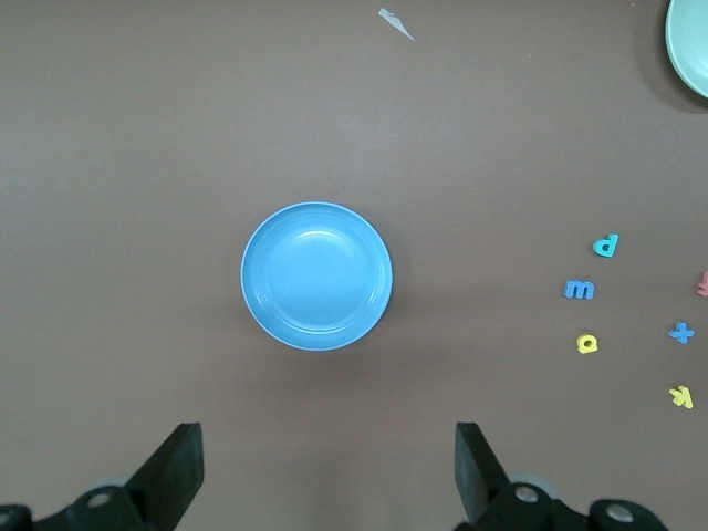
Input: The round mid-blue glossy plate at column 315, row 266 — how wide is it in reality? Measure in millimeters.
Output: The round mid-blue glossy plate at column 315, row 266 measures 197 millimeters across.
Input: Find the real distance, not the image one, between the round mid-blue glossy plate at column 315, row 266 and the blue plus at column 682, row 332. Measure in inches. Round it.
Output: From the round mid-blue glossy plate at column 315, row 266 to the blue plus at column 682, row 332 it is 20 inches.
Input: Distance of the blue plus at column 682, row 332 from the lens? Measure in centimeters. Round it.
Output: Seen from the camera, the blue plus at column 682, row 332 lies at a depth of 59 centimeters.
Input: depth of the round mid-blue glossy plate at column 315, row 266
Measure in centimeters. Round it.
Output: The depth of the round mid-blue glossy plate at column 315, row 266 is 58 centimeters.
